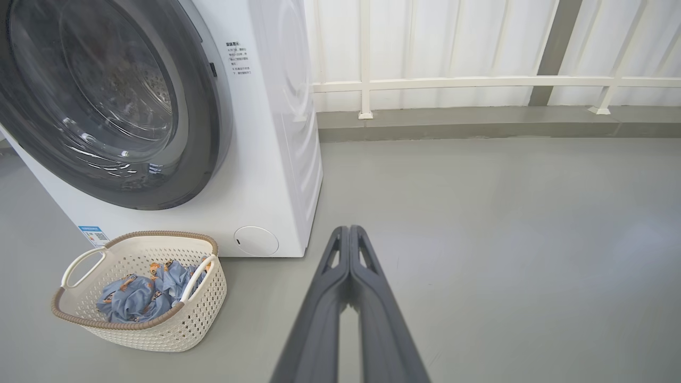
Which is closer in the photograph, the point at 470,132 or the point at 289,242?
the point at 289,242

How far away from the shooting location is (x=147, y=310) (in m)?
0.532

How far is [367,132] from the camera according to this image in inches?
50.17

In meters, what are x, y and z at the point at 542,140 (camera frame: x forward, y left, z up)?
(1.139, -0.897, 0.219)

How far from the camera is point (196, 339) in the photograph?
1.632ft

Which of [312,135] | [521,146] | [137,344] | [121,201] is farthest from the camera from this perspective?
[521,146]

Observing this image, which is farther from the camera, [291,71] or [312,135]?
[312,135]

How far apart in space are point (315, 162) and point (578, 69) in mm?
1251

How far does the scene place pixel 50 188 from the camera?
581 millimetres

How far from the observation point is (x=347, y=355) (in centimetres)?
46.8

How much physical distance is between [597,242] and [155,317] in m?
1.037

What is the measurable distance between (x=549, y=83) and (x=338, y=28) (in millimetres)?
986

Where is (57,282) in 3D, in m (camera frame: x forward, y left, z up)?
(0.666, 0.738, -0.243)

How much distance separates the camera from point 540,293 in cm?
55.1

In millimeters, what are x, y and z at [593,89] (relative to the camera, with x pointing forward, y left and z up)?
(1194, -1209, 475)

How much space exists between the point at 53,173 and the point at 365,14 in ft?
3.658

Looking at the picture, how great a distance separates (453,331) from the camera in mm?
505

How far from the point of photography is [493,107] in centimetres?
134.4

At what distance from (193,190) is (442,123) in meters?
1.102

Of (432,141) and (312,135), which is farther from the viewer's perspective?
(432,141)

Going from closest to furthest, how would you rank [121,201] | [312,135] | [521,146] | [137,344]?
[137,344] < [121,201] < [312,135] < [521,146]

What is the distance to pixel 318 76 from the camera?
1.266m

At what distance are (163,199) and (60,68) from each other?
31.1cm
